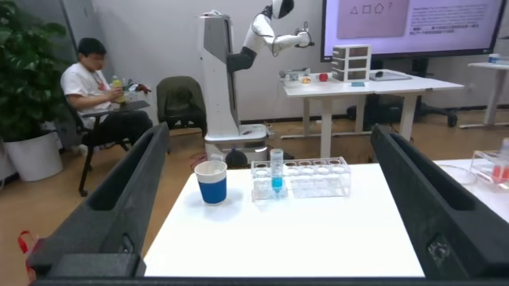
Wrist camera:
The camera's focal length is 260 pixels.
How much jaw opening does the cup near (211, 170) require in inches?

2.5

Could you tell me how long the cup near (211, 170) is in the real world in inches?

4.0

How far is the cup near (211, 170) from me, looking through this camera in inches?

24.6

